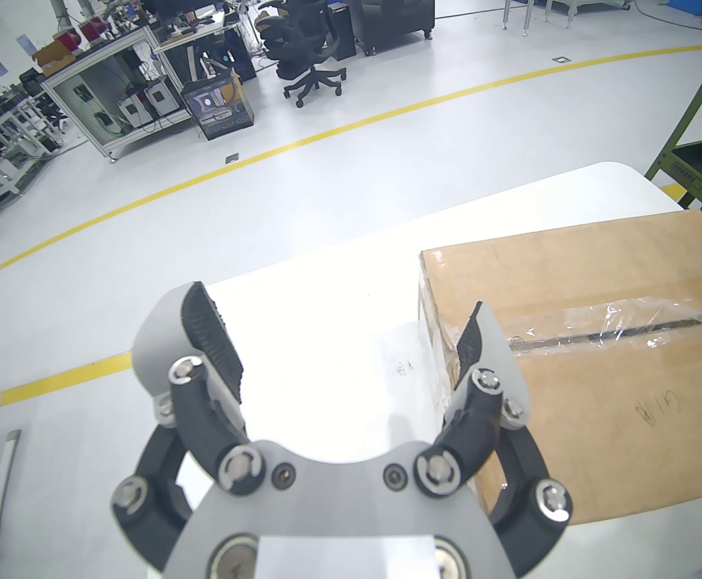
farther from lens, point <189, 118> or point <181, 354>: point <189, 118>
point <75, 477> distance from point <64, 395>: 47.3cm
deeper of point <64, 395> and point <313, 435>: point <64, 395>
point <75, 477> camera range: 100.8cm
distance from camera to point <610, 358>: 19.9cm
depth to point <77, 47>: 213.8cm
straight-line distance point <313, 435> to point <189, 118>: 339.0cm
